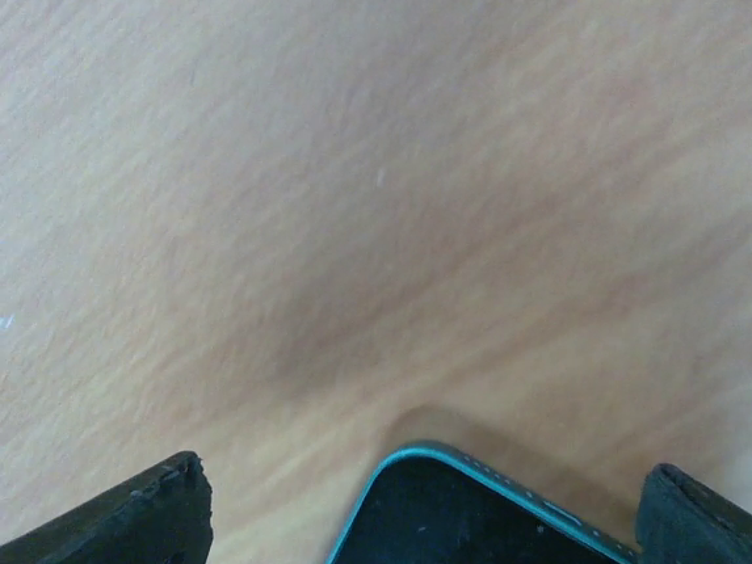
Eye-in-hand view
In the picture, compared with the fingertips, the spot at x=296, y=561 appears lower.
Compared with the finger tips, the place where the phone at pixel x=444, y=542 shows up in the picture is lower.
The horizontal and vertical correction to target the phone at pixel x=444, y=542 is 0.3 centimetres to the right and 1.5 centimetres down.
